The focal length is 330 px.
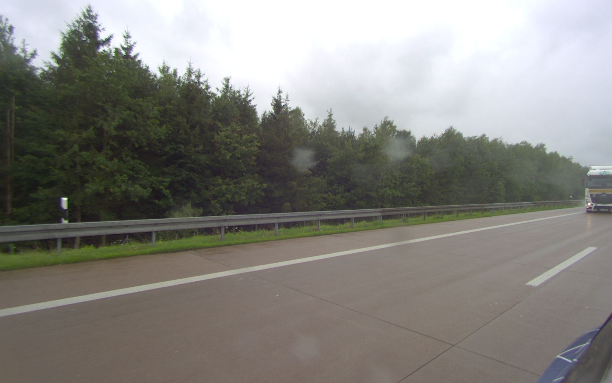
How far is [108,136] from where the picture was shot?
2052 cm

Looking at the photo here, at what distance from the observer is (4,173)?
18997 millimetres

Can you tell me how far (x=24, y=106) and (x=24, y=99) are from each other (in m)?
0.43

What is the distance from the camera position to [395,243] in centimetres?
987

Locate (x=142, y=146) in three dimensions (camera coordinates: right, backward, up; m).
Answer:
(-12.29, -24.95, 3.28)

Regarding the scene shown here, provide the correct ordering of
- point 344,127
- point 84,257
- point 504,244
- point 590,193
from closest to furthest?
point 84,257, point 504,244, point 590,193, point 344,127

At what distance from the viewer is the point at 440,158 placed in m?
51.7

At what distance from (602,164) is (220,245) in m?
34.9

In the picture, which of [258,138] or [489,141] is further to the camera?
[489,141]

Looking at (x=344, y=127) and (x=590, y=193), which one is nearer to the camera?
(x=590, y=193)

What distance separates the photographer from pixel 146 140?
76.8 ft

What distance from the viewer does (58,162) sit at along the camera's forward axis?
1861cm

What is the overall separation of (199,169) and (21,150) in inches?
415

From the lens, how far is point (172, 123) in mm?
24382

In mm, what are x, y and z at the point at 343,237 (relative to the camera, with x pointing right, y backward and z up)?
(1199, -10842, -1444)

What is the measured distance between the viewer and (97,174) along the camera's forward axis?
1897cm

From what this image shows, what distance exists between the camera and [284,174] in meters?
30.3

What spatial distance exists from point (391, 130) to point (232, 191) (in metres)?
23.8

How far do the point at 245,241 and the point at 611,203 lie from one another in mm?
31337

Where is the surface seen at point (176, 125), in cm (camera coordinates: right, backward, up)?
(-999, -2553, 485)

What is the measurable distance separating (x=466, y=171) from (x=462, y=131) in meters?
11.0

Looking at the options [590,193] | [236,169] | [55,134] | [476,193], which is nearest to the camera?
[55,134]

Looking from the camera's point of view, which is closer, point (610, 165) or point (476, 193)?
point (610, 165)
